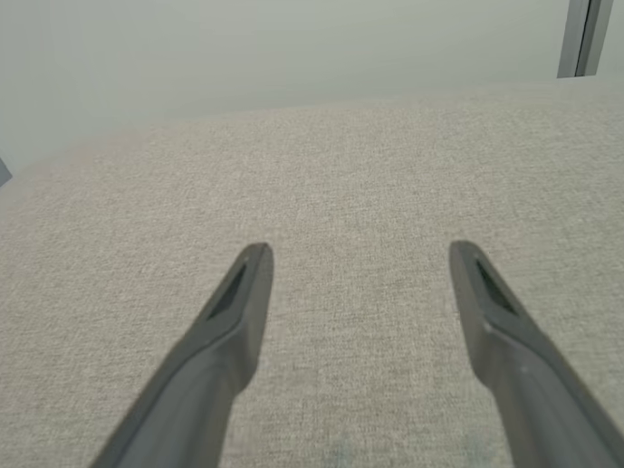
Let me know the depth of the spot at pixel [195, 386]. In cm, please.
7 centimetres.

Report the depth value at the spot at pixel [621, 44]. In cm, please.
61 centimetres.

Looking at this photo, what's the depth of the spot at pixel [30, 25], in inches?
27 inches.

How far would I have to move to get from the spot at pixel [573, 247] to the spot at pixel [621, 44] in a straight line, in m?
0.61 metres.

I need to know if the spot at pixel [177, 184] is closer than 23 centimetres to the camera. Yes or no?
No.

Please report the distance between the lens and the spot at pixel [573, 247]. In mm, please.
198 millimetres.

